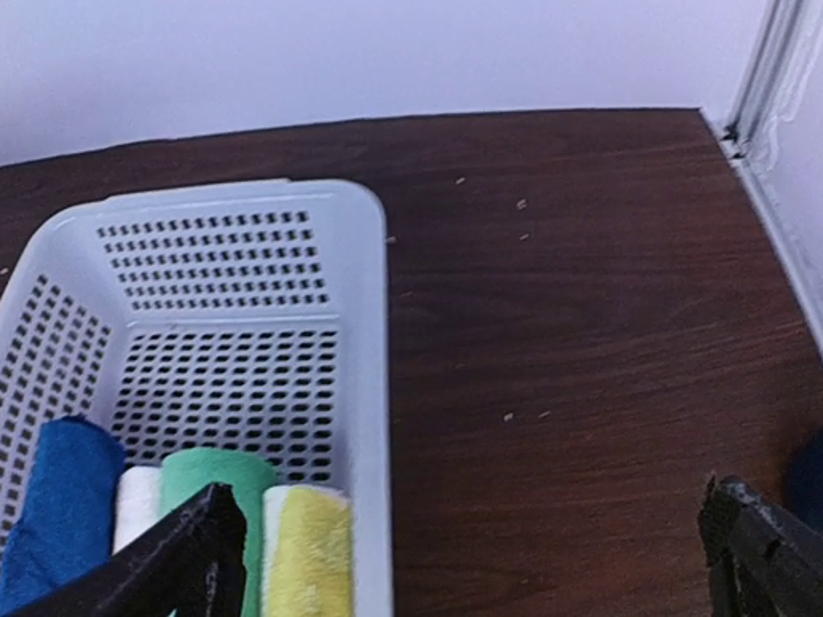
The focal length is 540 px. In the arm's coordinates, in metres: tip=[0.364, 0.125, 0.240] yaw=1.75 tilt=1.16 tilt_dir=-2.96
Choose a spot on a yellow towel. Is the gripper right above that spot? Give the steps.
Yellow towel: at (310, 577)
Going straight down, the gripper lands at: (481, 599)
Offset right in the image: about -0.078 m
Offset up in the image: about 0.002 m
Image right, in the arm's axes = (cos(yaw), sin(yaw)) = (cos(1.75), sin(1.75)) = (-0.178, 0.984)
Image up, in the arm's axes = (-sin(yaw), cos(yaw)) = (-0.984, -0.178)
Move = offset right * image right + offset up * image up = -0.078 * (-0.178, 0.984) + 0.002 * (-0.984, -0.178) = (0.012, -0.077) m
New position = tip + move = (0.364, 0.125) + (0.012, -0.077) = (0.376, 0.048) m
Length of the move = sqrt(0.012^2 + (-0.077)^2) = 0.078 m
Lined up (within 0.02 m)? 0.078 >= 0.02, so no
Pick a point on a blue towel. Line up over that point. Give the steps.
Blue towel: at (59, 538)
Going straight down, the gripper lands at: (481, 599)
Offset right in the image: about -0.226 m
Offset up in the image: about -0.006 m, after correcting for the viewing angle (in raw pixels, the point is above the landing spot)
Image right, in the arm's axes = (cos(yaw), sin(yaw)) = (cos(1.75), sin(1.75)) = (-0.178, 0.984)
Image up, in the arm's axes = (-sin(yaw), cos(yaw)) = (-0.984, -0.178)
Move = offset right * image right + offset up * image up = -0.226 * (-0.178, 0.984) + (-0.006) * (-0.984, -0.178) = (0.046, -0.221) m
New position = tip + move = (0.364, 0.125) + (0.046, -0.221) = (0.410, -0.096) m
Length of the move = sqrt(0.046^2 + (-0.221)^2) = 0.226 m
Lined up already (within 0.02 m)? 0.226 >= 0.02, so no
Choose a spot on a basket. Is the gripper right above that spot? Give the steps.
Basket: at (200, 314)
Going straight down, the gripper lands at: (481, 599)
Offset right in the image: about -0.208 m
Offset up in the image: about 0.186 m
Image right, in the arm's axes = (cos(yaw), sin(yaw)) = (cos(1.75), sin(1.75)) = (-0.178, 0.984)
Image up, in the arm's axes = (-sin(yaw), cos(yaw)) = (-0.984, -0.178)
Move = offset right * image right + offset up * image up = -0.208 * (-0.178, 0.984) + 0.186 * (-0.984, -0.178) = (-0.146, -0.238) m
New position = tip + move = (0.364, 0.125) + (-0.146, -0.238) = (0.218, -0.113) m
Length of the move = sqrt((-0.146)^2 + (-0.238)^2) = 0.279 m
Lined up (within 0.02 m)? 0.279 >= 0.02, so no
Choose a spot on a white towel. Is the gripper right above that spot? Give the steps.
White towel: at (136, 512)
Going straight down, the gripper lands at: (481, 599)
Offset right in the image: about -0.190 m
Offset up in the image: about 0.023 m
Image right, in the arm's axes = (cos(yaw), sin(yaw)) = (cos(1.75), sin(1.75)) = (-0.178, 0.984)
Image up, in the arm's axes = (-sin(yaw), cos(yaw)) = (-0.984, -0.178)
Move = offset right * image right + offset up * image up = -0.190 * (-0.178, 0.984) + 0.023 * (-0.984, -0.178) = (0.011, -0.191) m
New position = tip + move = (0.364, 0.125) + (0.011, -0.191) = (0.375, -0.066) m
Length of the move = sqrt(0.011^2 + (-0.191)^2) = 0.191 m
Lined up (within 0.02 m)? 0.191 >= 0.02, so no
